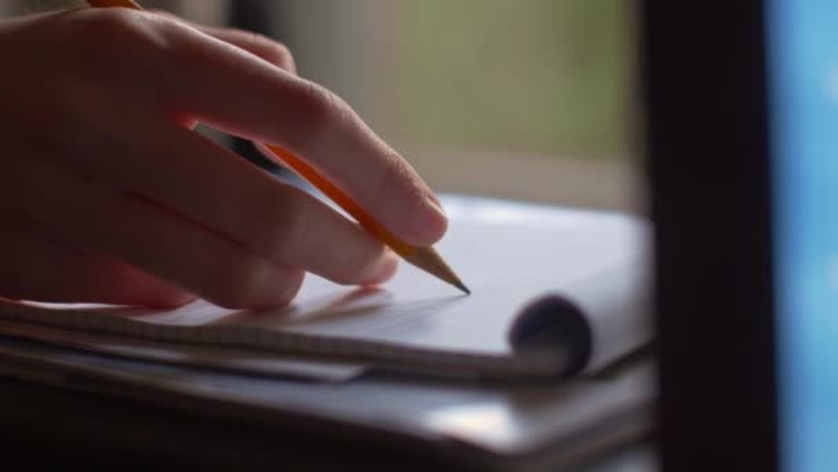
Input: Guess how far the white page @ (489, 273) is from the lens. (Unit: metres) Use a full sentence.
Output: In this image, the depth of the white page @ (489, 273) is roughly 0.385 metres.
